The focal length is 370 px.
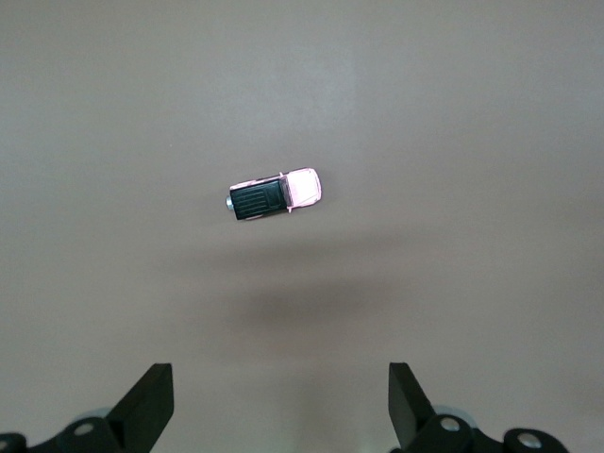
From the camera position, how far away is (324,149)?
529 mm

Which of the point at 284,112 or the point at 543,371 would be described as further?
the point at 543,371

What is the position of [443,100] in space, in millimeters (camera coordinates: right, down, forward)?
(196, -184, 515)

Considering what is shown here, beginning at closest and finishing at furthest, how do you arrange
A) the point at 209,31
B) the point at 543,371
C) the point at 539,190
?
the point at 209,31 < the point at 539,190 < the point at 543,371

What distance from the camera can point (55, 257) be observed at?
0.56 m

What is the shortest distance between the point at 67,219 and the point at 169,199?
6.27 inches

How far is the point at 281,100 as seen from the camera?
0.52 meters

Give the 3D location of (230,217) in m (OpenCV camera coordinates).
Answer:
(-0.111, -0.020, 0.549)

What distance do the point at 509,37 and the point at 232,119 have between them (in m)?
0.40

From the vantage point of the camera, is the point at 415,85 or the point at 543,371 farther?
the point at 543,371

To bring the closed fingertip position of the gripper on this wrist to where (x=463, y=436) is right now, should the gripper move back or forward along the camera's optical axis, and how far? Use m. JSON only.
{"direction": "back", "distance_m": 0.066}

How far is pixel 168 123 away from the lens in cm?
52.0

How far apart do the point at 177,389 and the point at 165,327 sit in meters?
0.11

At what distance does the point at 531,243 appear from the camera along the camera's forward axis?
1.827 ft

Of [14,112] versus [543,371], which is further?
[543,371]

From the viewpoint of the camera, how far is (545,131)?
1.719ft

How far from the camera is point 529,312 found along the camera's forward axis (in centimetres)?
57.9

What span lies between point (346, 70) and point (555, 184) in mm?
352

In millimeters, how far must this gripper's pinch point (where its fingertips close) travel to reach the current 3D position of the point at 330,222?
396

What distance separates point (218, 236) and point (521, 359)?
1.733ft

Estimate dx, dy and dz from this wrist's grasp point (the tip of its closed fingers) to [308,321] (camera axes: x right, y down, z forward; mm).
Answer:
(15, 82, 417)

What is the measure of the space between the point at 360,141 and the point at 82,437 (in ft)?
1.60

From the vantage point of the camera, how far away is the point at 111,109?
0.52m

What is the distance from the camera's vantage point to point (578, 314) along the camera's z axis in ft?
1.90

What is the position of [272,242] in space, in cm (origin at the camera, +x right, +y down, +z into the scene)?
(-5.0, 1.7, 55.6)

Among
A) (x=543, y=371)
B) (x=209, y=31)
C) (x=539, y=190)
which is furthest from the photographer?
(x=543, y=371)

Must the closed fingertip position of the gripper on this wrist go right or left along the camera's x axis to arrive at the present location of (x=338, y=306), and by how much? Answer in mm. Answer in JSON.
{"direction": "right", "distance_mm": 63}
